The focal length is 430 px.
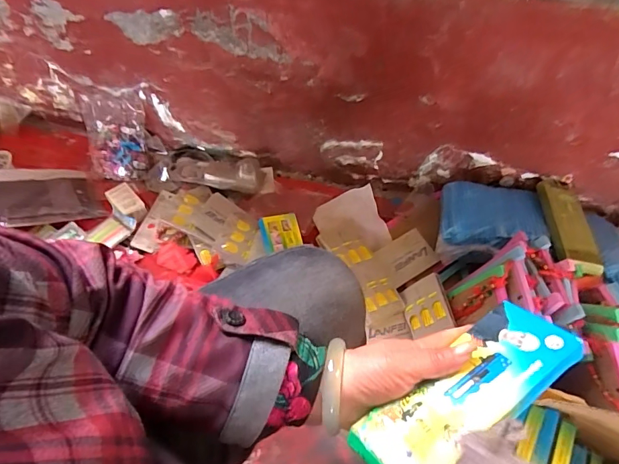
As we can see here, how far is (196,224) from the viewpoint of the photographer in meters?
0.914

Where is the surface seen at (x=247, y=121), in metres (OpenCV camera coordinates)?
(-0.143, -0.255, 0.989)

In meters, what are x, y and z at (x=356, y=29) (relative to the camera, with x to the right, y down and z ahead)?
(0.079, -0.340, 0.717)

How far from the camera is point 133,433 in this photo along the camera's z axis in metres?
0.262

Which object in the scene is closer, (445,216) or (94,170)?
(445,216)

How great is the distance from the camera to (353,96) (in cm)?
83.9

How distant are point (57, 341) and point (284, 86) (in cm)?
73.0

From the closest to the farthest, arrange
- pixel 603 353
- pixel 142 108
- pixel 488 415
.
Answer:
pixel 488 415, pixel 603 353, pixel 142 108

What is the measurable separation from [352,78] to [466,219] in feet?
1.143

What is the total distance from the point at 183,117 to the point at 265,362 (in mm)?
834

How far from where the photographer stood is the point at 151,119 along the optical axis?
3.442 feet

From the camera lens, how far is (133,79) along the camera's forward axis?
3.148ft

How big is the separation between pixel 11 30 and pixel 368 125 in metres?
0.793

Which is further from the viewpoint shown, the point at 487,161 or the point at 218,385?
the point at 487,161

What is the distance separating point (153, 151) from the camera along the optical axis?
3.557ft

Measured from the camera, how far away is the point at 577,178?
2.883ft

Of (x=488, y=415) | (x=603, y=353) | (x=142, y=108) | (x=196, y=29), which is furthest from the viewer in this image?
(x=142, y=108)

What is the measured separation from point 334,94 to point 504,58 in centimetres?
30.9

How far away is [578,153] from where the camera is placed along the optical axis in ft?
2.711

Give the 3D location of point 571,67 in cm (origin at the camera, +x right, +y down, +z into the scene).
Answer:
(42.6, -26.8, 68.2)

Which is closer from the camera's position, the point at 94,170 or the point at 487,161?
the point at 487,161

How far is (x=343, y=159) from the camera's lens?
1.004m

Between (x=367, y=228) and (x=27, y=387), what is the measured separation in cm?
74.9
